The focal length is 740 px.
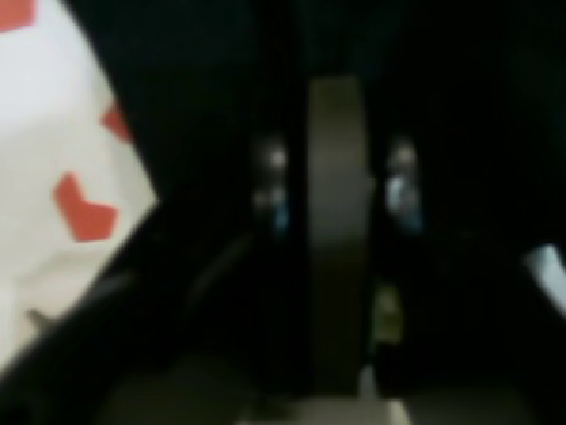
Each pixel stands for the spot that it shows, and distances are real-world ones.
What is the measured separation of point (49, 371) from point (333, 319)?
0.042 m

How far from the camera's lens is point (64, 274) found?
129mm

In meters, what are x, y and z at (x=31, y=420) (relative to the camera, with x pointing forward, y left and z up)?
(0.065, 0.021, -0.017)

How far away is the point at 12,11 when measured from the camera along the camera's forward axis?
4.80 inches

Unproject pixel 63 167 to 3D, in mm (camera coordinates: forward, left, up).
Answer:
(127, 37, 8)

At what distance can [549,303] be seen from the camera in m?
0.078

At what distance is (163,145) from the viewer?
0.404ft

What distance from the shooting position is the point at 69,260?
0.129m

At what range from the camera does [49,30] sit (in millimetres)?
123

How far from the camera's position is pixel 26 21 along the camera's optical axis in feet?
0.401

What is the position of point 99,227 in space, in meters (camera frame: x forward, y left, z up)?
(0.128, 0.031, -0.002)

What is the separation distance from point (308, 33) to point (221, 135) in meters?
0.022

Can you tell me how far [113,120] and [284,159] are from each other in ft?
0.126

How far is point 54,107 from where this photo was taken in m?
0.125

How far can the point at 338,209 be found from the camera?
9.8 centimetres
